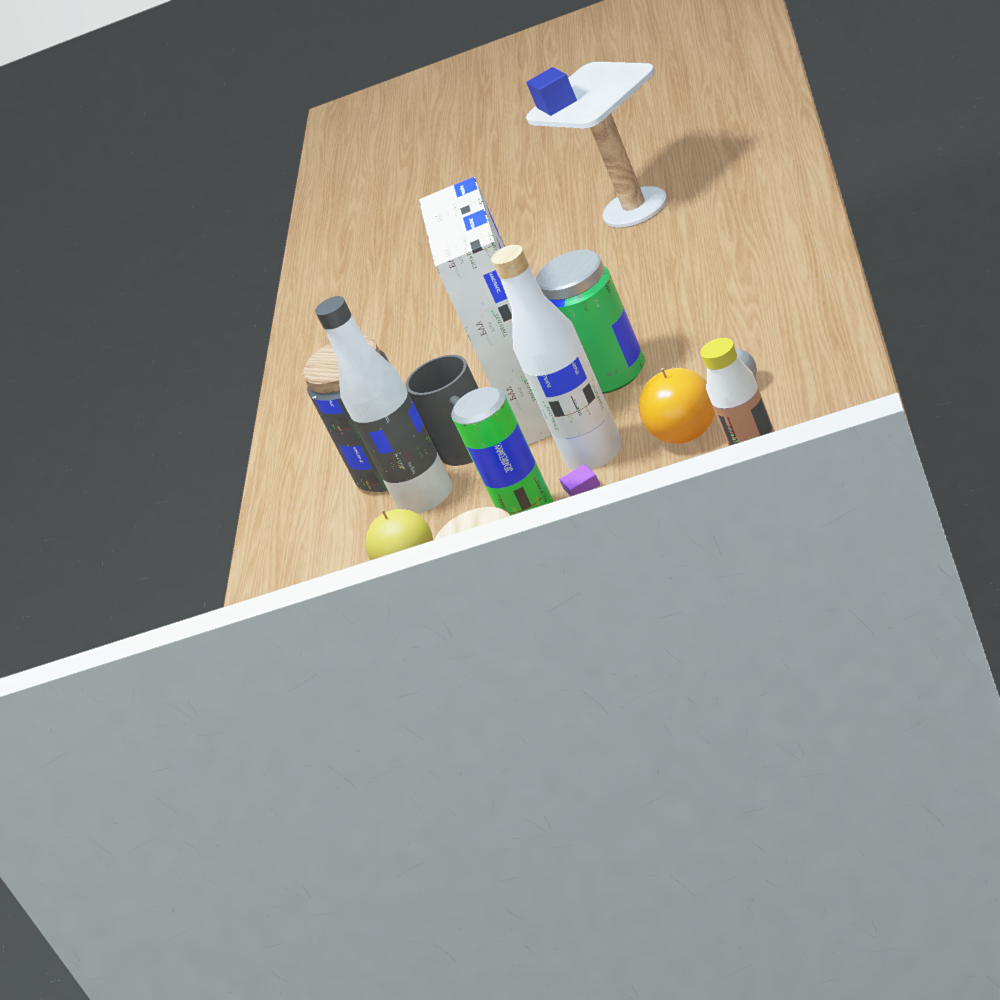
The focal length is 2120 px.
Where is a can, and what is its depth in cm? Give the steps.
Pixel: (500, 451)
Edges: (474, 464), (525, 440)
Size in pixels = √((525 - 474)² + (464 - 440)²) = 56 px
True size ≈ 5.1 cm
Distance = focal length · true size / size in pixels = 2120 · 5.1 / 56 = 193.1 cm
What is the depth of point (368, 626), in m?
1.384
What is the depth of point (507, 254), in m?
1.926
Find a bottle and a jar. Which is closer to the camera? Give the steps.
Bottle: pixel (734, 393), depth ≈ 187.4 cm
Jar: pixel (594, 316), depth ≈ 206.8 cm
Depths: 187.4 < 206.8
Closer to the camera: bottle
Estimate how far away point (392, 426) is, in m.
2.024
